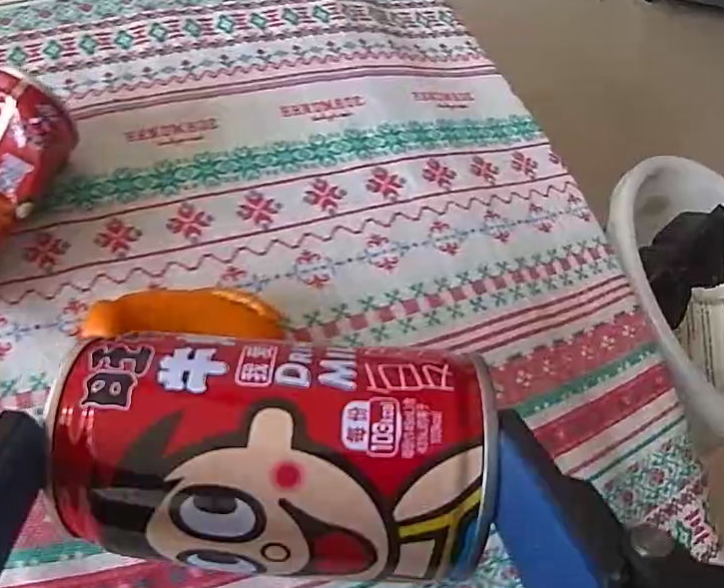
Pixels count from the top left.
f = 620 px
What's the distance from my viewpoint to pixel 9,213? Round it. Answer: Around 7 inches.
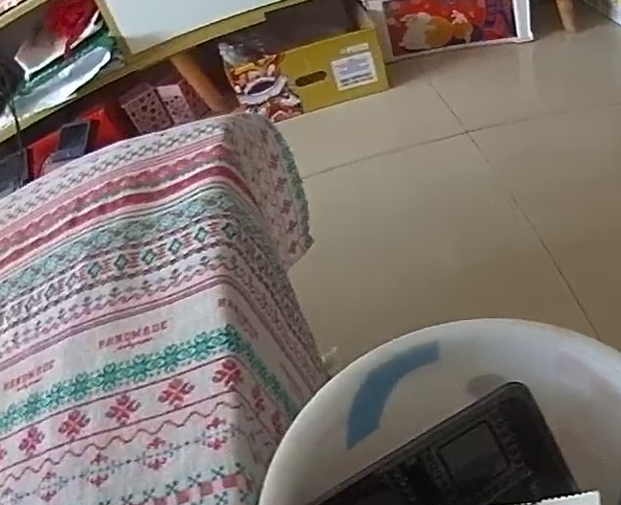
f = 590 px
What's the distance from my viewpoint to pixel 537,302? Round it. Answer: Around 25 inches.
